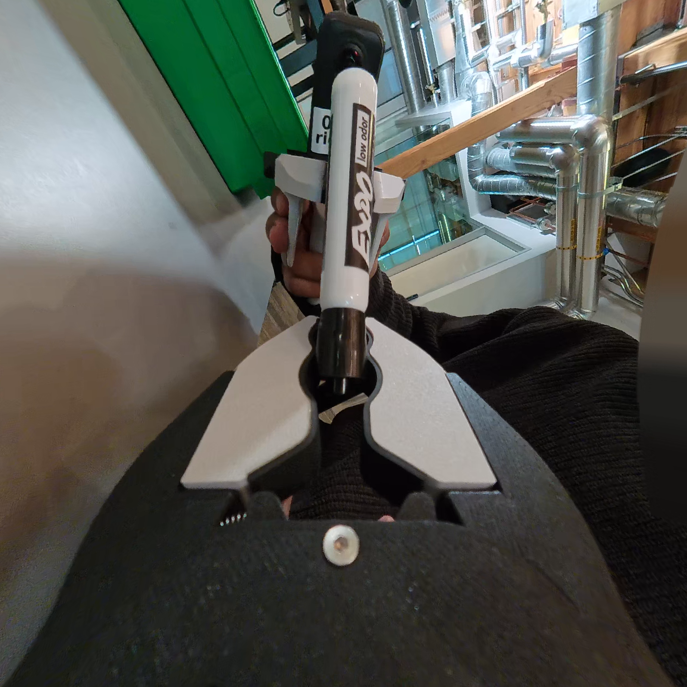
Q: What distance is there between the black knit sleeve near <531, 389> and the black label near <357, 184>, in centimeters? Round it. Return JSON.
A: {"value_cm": 28}
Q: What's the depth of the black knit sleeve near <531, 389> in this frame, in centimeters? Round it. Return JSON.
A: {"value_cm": 29}
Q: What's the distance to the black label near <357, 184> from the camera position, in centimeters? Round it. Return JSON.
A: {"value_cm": 10}
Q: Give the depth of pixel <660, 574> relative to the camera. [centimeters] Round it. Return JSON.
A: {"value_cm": 18}
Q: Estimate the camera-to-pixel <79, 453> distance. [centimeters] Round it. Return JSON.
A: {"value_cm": 10}
